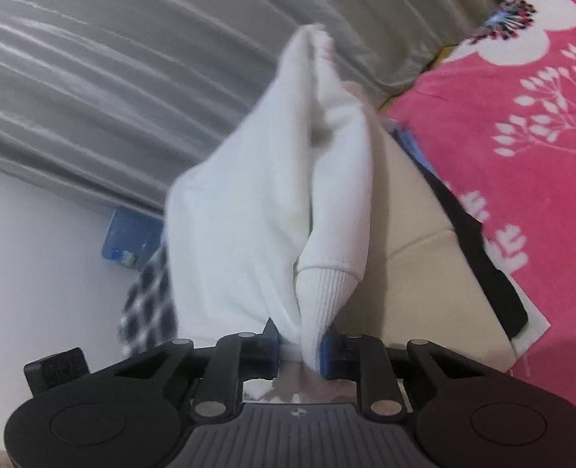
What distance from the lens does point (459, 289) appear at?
0.132 meters

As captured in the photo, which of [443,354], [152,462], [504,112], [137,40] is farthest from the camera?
[137,40]

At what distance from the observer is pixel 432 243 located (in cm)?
13.8

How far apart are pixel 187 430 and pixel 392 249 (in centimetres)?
11.7

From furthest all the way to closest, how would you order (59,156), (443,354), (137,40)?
(59,156)
(137,40)
(443,354)

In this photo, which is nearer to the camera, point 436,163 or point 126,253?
point 436,163

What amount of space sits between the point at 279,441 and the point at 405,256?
11.1cm

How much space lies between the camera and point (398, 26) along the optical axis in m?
0.918

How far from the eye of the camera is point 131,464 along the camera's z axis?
1.44 inches

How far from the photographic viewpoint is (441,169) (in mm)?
263

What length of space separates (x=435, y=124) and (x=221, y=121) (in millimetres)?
1021

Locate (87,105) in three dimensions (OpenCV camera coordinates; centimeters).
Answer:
(-81.7, -53.8, 95.3)

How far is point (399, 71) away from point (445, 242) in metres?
1.175

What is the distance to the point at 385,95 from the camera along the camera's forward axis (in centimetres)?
112.8

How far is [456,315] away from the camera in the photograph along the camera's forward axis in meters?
0.127

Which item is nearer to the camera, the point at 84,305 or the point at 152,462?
the point at 152,462

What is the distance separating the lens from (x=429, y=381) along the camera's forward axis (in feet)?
0.207

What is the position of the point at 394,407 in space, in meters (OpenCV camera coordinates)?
(0.023, 0.037, 0.055)

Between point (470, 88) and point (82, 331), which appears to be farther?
point (82, 331)

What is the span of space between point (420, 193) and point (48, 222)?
1.577 m

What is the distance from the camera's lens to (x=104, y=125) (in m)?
1.041

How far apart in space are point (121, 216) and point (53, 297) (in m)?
0.493

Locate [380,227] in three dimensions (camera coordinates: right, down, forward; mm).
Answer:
(44, -3, 140)
